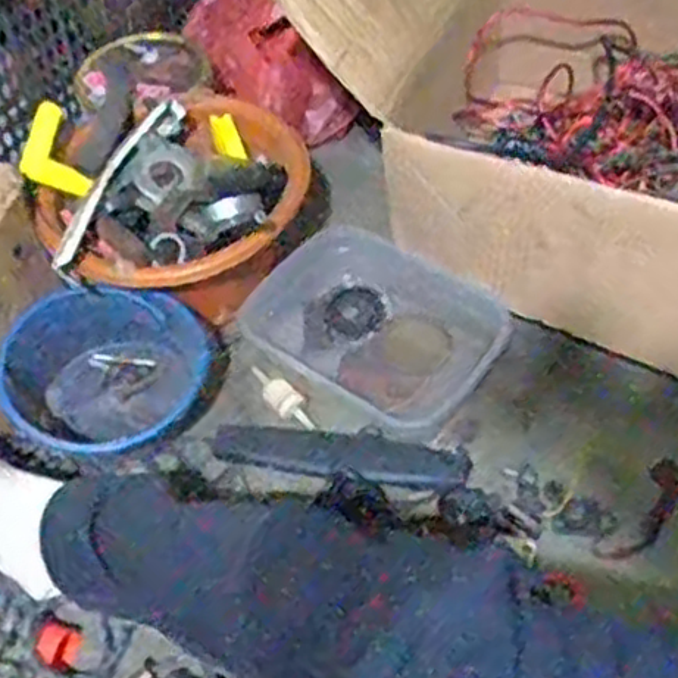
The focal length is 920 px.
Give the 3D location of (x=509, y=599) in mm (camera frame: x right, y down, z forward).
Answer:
(149, 225, 813)

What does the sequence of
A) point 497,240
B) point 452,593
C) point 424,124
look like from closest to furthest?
1. point 452,593
2. point 497,240
3. point 424,124

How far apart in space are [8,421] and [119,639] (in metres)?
0.21

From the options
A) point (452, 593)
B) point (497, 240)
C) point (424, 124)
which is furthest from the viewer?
point (424, 124)

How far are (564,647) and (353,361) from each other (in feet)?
1.14

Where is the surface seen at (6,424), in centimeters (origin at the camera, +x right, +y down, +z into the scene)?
(-29.4, 7.4, 85.6)

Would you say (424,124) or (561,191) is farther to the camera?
(424,124)

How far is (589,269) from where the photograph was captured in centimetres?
88.8

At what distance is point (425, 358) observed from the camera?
972mm

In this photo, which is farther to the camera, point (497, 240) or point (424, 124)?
point (424, 124)

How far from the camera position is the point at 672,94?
101.5 centimetres

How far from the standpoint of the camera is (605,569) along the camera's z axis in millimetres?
833

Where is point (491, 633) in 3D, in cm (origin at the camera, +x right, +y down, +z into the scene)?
(13.1, 25.0, 80.1)

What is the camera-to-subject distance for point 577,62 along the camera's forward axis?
1073 mm

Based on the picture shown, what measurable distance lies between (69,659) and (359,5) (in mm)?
634

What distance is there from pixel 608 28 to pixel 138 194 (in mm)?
561

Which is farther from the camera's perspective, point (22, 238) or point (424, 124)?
point (424, 124)

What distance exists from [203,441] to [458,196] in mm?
341

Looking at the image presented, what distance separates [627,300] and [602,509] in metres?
0.21

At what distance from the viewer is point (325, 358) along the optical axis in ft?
3.18

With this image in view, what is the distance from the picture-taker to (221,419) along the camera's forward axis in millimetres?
918

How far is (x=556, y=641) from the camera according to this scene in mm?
805

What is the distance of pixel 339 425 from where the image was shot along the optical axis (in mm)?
911
